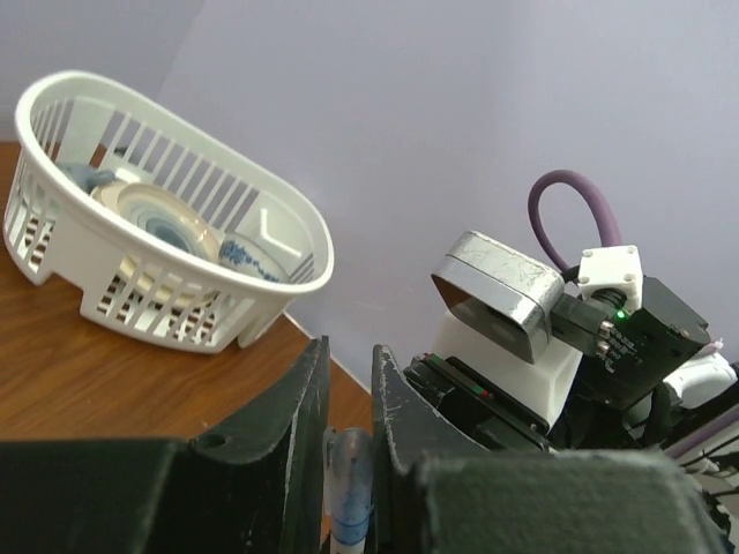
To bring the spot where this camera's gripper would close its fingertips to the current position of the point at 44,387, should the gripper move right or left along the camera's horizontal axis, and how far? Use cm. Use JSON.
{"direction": "left", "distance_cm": 31.0}

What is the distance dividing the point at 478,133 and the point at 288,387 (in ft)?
2.088

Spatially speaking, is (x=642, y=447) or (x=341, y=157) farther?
(x=341, y=157)

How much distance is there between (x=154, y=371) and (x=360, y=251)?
378 mm

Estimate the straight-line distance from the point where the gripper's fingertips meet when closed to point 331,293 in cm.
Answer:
66.9

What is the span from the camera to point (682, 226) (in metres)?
0.616

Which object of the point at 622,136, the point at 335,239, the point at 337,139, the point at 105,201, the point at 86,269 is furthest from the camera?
the point at 335,239

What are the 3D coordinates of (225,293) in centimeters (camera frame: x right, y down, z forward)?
(-16.7, 1.4, 49.7)

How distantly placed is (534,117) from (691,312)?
493 millimetres

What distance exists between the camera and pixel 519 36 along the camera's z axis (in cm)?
61.3

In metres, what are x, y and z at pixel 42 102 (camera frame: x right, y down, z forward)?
(-0.382, -0.204, 0.508)

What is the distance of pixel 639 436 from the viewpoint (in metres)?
0.258

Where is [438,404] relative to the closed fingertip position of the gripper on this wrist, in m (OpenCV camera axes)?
(0.031, 0.023, 0.023)

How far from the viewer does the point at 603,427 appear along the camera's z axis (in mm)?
261

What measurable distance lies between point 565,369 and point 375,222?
60.5 cm

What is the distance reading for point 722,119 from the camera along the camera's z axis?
0.569 meters

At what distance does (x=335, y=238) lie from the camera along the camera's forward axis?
2.569ft

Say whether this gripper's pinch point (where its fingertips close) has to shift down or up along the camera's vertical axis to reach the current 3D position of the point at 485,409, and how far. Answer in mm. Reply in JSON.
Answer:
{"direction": "down", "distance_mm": 25}

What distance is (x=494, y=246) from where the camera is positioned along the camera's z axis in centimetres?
15.7

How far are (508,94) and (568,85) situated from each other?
0.261 ft

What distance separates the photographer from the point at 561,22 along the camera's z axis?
0.592 meters

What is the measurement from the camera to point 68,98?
22.36 inches

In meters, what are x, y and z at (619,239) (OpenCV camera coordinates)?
(0.090, -0.015, 0.166)

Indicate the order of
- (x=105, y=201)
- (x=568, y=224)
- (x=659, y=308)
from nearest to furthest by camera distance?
(x=659, y=308) < (x=105, y=201) < (x=568, y=224)

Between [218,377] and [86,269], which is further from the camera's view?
[218,377]

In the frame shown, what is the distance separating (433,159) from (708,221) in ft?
1.277

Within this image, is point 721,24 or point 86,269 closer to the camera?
point 86,269
